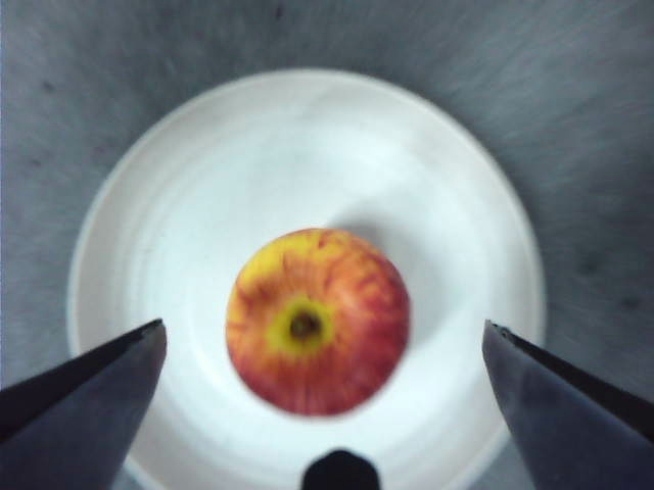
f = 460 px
Using the camera's axis convention (x right, y down, z forward), give the vector in inches that goes from the gripper's fingertips to the apple.
(-0.2, 0.0, 0.8)
